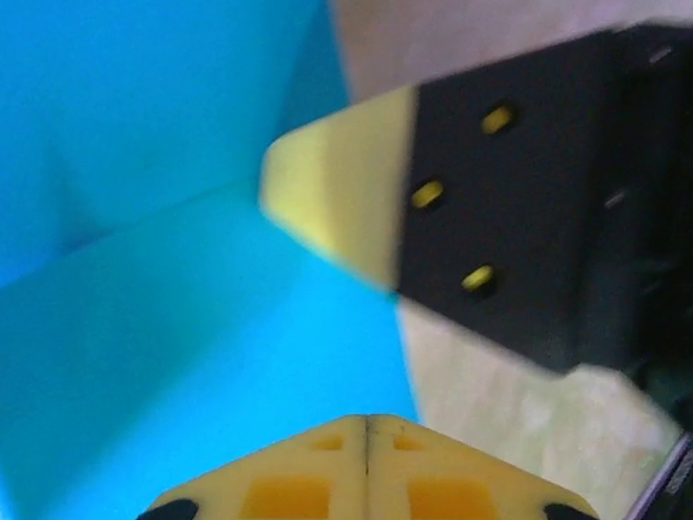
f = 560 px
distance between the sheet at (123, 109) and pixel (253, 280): 4.4 cm
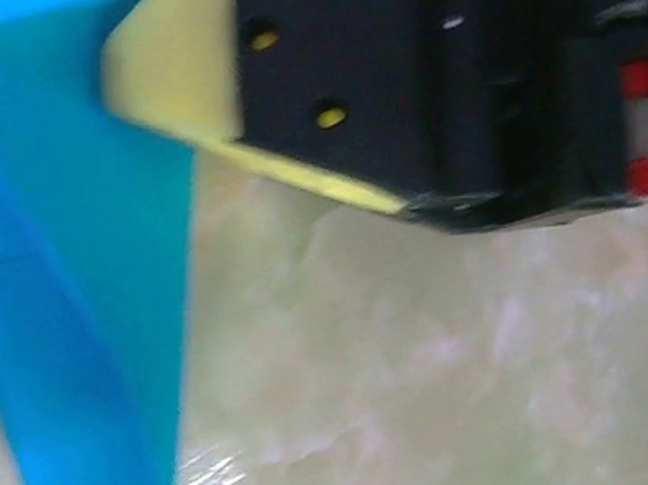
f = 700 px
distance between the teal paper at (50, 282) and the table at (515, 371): 14.5 cm
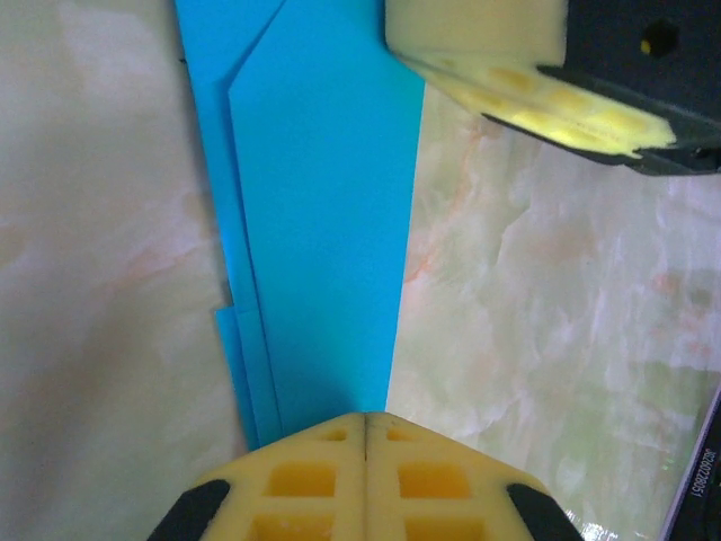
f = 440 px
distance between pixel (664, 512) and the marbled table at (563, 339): 17.9 cm
